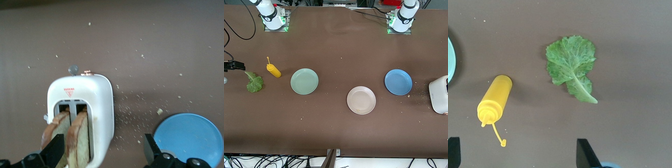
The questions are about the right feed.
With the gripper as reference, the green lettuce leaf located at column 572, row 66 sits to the right.
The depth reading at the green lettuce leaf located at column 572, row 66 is 450mm.
